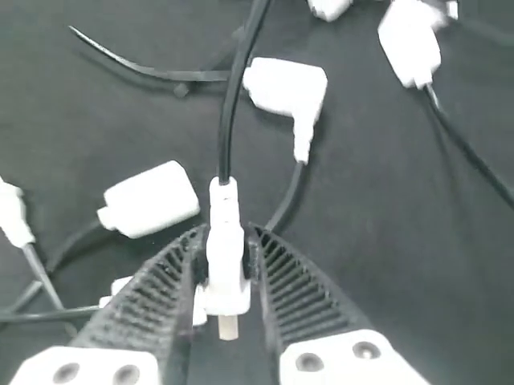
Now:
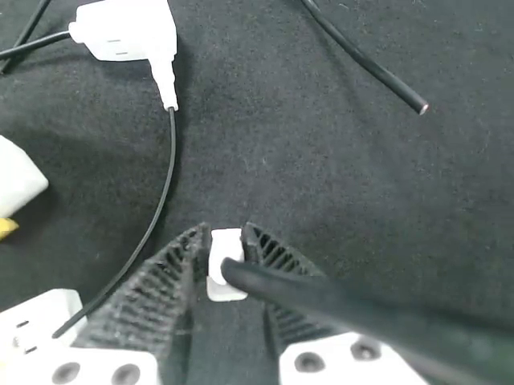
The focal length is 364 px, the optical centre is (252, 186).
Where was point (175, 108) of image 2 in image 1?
[305, 163]
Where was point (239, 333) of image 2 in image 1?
hidden
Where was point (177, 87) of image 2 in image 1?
[312, 146]
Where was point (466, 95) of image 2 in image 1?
out of view
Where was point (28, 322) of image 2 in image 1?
hidden
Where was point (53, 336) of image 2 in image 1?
hidden
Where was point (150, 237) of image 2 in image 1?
hidden
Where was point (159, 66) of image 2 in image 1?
[306, 125]
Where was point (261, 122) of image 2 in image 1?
[374, 189]
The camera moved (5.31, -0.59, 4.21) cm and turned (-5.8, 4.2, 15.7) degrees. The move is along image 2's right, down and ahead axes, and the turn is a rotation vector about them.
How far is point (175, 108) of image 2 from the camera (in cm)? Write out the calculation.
Match in image 1: (305, 163)
Lens distortion: small
With the camera's turn undone = (305, 163) rotated by (5.8, -4.2, -15.7) degrees = (266, 116)
Shift in x = 266 - 175 = 91 px
Pixels from centre = 266 - 252 = 14 px
Depth = (focal length · move right - pixels from centre · move ahead) / shift = (364 · 5.31 - 14 · 4.21) / 91 = (1932.84 - 58.94) / 91 = 1873.9 / 91 = 20.6 cm
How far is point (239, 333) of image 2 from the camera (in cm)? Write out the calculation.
Match in image 1: hidden, so can't triangulate
Estimated depth ≈ 17.8 cm
